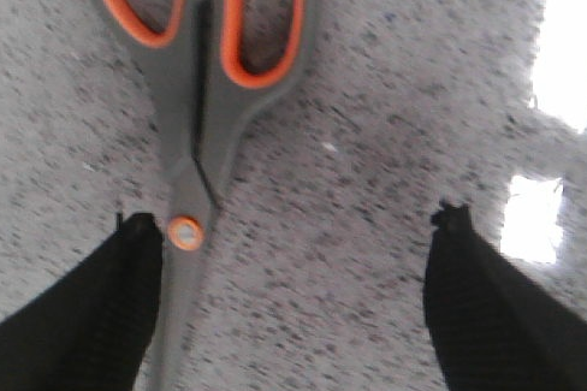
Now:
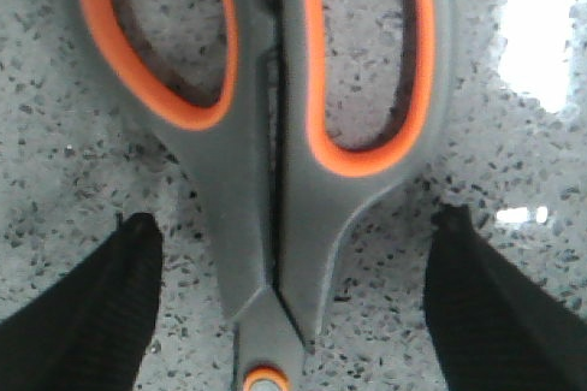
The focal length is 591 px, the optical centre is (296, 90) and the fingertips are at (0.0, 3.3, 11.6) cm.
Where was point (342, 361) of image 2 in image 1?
[241, 225]
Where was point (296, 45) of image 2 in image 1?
out of view
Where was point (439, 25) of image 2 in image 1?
out of view
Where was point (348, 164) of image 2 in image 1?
[246, 79]
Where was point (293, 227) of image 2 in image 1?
[209, 119]
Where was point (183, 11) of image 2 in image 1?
out of view
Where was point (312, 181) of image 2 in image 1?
[222, 88]
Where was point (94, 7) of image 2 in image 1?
out of view
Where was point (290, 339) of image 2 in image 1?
[204, 199]
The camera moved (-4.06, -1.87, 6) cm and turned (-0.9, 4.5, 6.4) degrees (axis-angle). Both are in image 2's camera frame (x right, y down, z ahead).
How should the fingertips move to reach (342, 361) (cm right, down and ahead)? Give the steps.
In image 1: (241, 225)
Lens distortion: small
Corrected for the turn = (241, 225) rotated by (0.9, -4.5, -6.4) degrees = (209, 224)
Shift in y = 224 - 361 = -137 px
Pixels from centre = 224 - 90 = 134 px
Depth = (focal length * move down - pixels from centre * move ahead) / shift = (591 * (-1.87) - 134 * 6) / (-137) = (-1105.17 - 804) / (-137) = -1909.17 / (-137) = 13.9 cm
Right of the camera = (x - centre x) * depth / focal length = (342 - 296) * 13.9 / 591 = 1.1 cm
Down from the camera = (y - centre y) * depth / focal length = (361 - 90) * 13.9 / 591 = 6.4 cm
From the fingertips = (right, down, depth) - fingertips = (1.1, 6.4, 13.9) - (0.0, 3.3, 11.6) = (1.1, 3.1, 2.3) cm
Would closing now pinch that exact spot? no
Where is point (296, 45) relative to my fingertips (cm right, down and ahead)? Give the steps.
In image 1: out of view, so can't triangulate
Estimated depth ≈ 11.7 cm
Right of the camera = (x - centre x) * depth / focal length = (296 - 296) * 11.7 / 591 = 0.0 cm
Down from the camera = (y - centre y) * depth / focal length = (45 - 90) * 11.7 / 591 = -0.9 cm
From the fingertips = (right, down, depth) - fingertips = (0.0, -0.9, 11.7) - (0.0, 3.3, 11.6) = (0.0, -4.2, 0.1) cm
Would closing now pinch that exact spot? no
